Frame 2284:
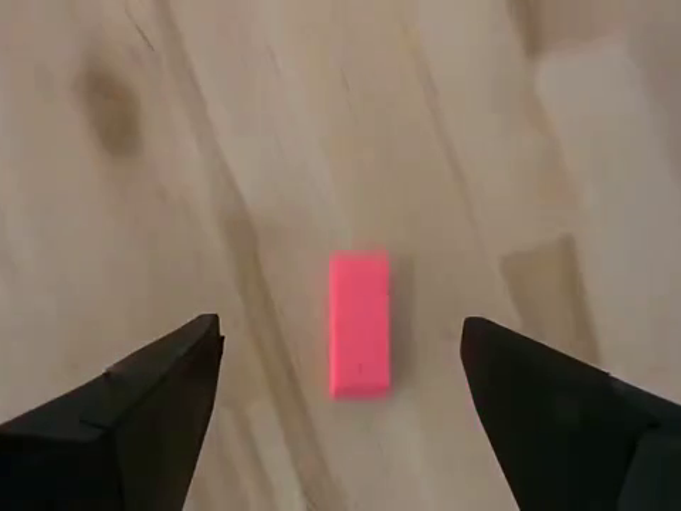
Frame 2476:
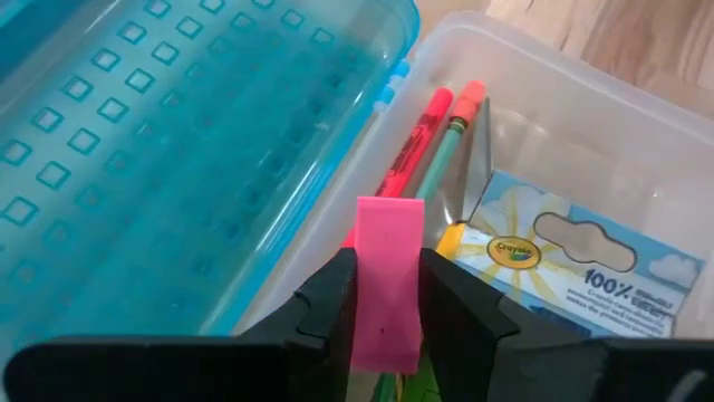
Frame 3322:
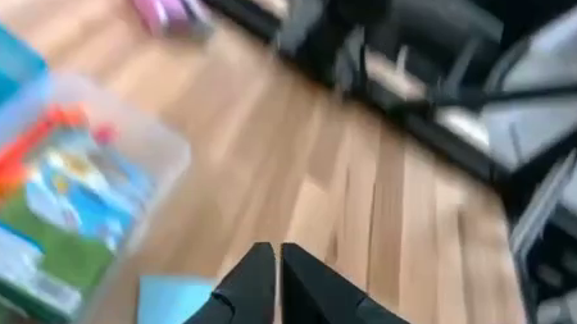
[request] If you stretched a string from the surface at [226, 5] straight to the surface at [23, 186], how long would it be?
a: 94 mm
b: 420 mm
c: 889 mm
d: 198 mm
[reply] b: 420 mm
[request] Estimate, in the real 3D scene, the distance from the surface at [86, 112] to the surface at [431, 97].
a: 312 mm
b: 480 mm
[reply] b: 480 mm
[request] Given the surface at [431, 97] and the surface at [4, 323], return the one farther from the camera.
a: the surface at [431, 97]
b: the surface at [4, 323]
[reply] a: the surface at [431, 97]
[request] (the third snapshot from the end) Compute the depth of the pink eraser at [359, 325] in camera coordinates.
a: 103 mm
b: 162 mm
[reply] b: 162 mm
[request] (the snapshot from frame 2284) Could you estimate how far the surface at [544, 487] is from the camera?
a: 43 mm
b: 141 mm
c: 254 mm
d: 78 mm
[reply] d: 78 mm
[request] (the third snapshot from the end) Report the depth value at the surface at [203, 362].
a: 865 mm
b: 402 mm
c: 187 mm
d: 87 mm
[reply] d: 87 mm
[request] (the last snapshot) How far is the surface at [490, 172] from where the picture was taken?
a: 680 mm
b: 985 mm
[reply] a: 680 mm
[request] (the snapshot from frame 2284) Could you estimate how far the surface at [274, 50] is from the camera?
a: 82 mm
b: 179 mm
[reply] b: 179 mm
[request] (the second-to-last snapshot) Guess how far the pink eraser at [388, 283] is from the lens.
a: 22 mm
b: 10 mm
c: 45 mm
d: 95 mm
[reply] d: 95 mm
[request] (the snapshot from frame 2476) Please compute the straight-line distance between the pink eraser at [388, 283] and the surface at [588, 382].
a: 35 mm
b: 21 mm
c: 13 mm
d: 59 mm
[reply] d: 59 mm
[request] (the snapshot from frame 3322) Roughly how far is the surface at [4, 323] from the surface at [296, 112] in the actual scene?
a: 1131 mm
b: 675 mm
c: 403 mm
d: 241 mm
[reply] c: 403 mm
